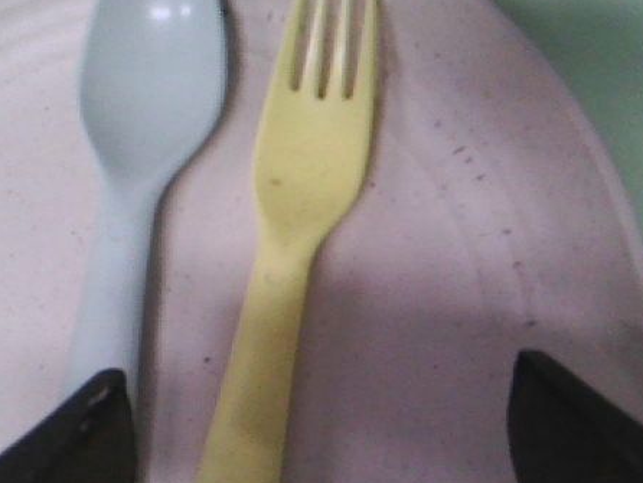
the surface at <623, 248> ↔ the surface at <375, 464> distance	6.9 centimetres
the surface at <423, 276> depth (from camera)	16.0 centimetres
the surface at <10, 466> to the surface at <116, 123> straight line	8.9 centimetres
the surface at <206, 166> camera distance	16.2 centimetres
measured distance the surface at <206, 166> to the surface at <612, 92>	9.5 centimetres
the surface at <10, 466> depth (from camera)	8.4 centimetres
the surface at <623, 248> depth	13.8 centimetres
